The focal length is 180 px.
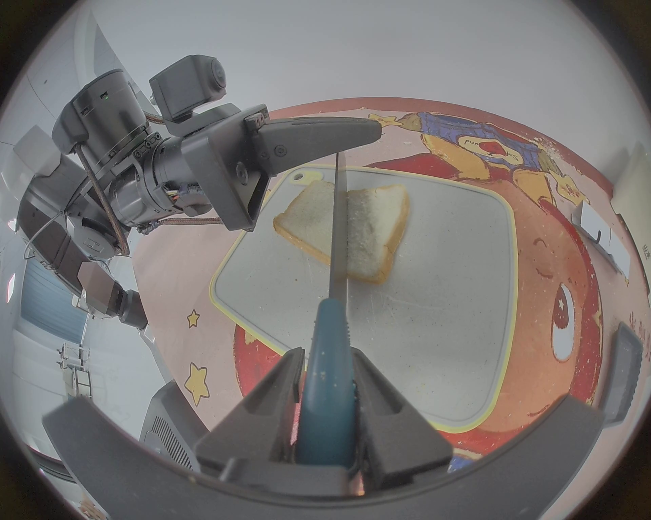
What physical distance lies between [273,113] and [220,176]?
0.548 metres

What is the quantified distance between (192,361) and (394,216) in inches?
9.43

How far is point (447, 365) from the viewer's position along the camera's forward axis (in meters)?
0.086

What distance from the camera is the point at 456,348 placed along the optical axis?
0.292 feet

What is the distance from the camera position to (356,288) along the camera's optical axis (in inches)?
5.00

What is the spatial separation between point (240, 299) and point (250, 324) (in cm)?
2.7

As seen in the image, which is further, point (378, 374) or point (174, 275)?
point (174, 275)

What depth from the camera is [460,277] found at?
108mm

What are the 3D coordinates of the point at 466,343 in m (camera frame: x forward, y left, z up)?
(0.088, -0.091, -0.054)

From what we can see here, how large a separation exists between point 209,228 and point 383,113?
13.80 inches

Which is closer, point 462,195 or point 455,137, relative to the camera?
point 462,195

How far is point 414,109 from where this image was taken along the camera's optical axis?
0.779ft

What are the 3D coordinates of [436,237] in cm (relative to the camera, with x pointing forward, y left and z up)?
(12.6, -8.9, 1.8)

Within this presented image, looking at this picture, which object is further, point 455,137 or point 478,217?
point 455,137

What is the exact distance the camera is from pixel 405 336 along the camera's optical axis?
0.338ft

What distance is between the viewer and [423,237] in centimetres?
12.9

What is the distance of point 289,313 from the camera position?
13.3cm

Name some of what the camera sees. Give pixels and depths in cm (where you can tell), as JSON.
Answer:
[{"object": "yellow-rimmed cutting board", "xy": [440, 325], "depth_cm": 9.9}, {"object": "dark shallow tray", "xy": [620, 371]}, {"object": "knife", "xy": [338, 230]}]
